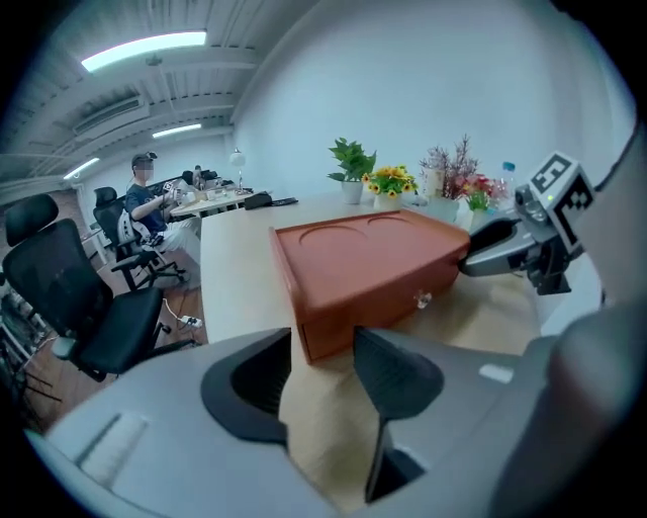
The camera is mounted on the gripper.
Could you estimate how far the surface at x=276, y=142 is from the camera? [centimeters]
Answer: Roughly 179.8 centimeters from the viewpoint.
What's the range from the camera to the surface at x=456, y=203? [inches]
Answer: Close to 12.1 inches.
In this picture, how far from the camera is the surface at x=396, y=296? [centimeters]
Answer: 12.3 centimeters, roughly.
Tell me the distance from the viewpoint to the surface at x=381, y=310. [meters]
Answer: 0.122 meters from the camera.
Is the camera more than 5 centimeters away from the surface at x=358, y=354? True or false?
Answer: true
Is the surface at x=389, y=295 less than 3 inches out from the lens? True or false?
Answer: false
